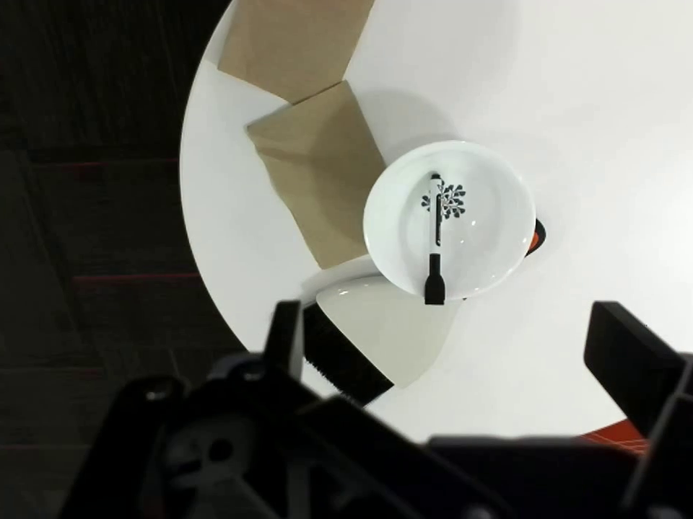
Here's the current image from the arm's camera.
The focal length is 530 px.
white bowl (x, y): 491,231
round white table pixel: 634,144
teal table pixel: not visible
